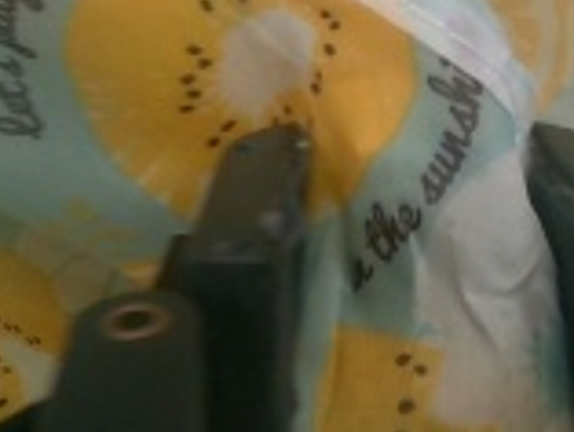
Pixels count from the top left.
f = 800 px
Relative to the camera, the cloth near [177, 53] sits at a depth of 9.6 cm.
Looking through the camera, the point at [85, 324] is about 7.1 cm away.
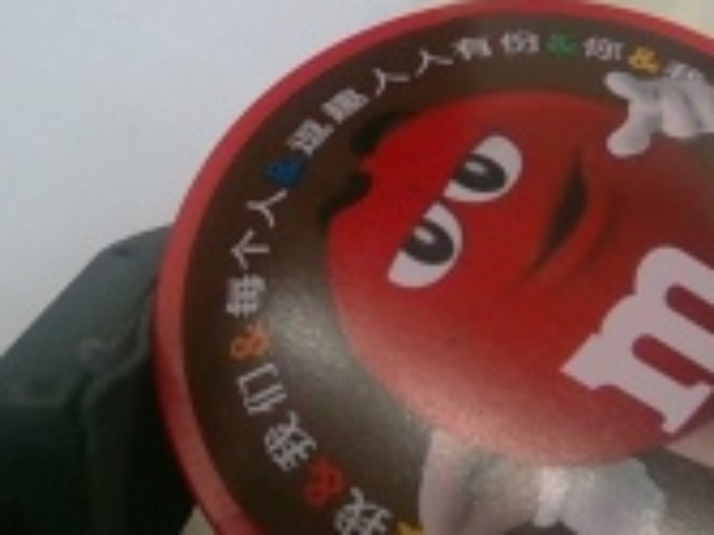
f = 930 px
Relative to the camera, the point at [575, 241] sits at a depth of 7.9 cm.
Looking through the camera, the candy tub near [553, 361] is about 7.5 cm away.
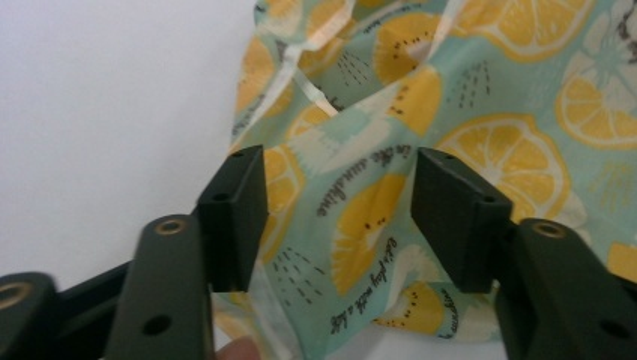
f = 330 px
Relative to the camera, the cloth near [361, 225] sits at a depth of 10.2 cm.
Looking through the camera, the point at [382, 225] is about 10.8 cm away.
